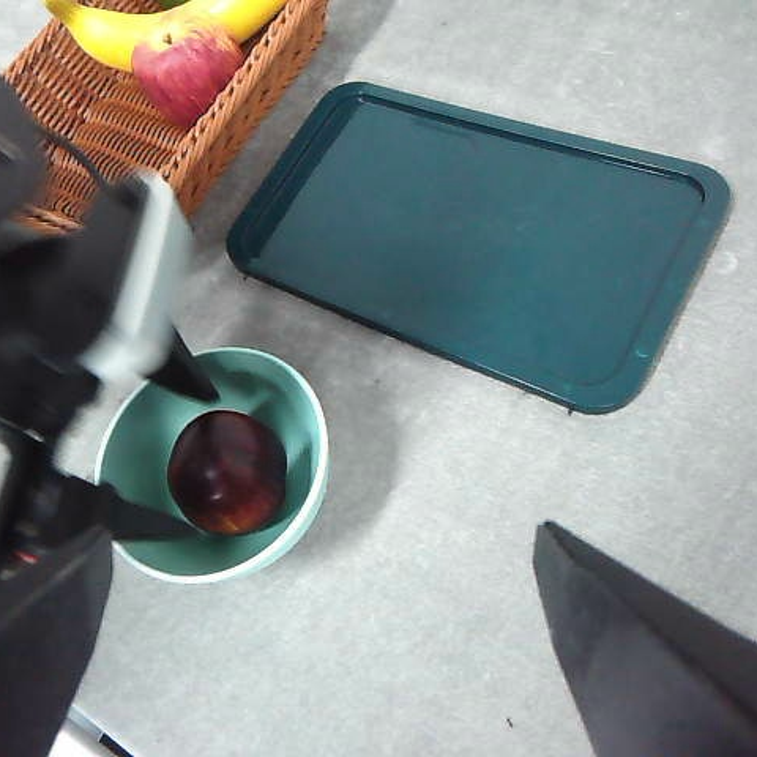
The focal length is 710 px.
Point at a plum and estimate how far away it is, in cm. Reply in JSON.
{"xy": [227, 458], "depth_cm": 34.2}
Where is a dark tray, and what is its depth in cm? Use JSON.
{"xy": [533, 253], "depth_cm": 40.6}
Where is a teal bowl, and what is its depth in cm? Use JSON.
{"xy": [256, 385], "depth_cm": 38.4}
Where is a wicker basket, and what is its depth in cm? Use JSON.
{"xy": [81, 98], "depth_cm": 55.8}
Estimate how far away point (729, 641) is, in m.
0.083
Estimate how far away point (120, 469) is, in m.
0.370
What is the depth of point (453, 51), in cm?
49.5
